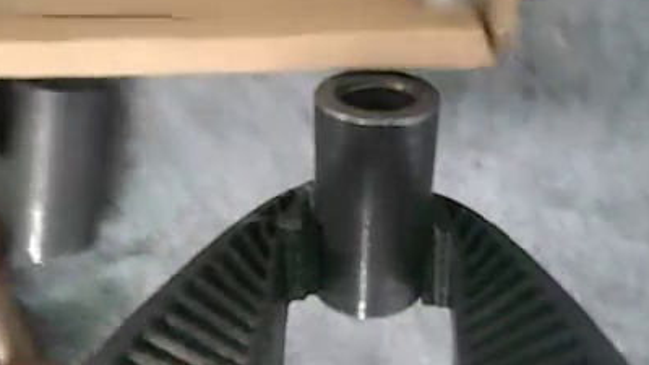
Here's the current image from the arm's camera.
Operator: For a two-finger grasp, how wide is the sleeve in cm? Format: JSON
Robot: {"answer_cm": 1.7}
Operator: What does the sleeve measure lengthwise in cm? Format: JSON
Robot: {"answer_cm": 3.7}
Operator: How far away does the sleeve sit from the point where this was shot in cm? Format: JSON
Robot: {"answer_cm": 10.4}
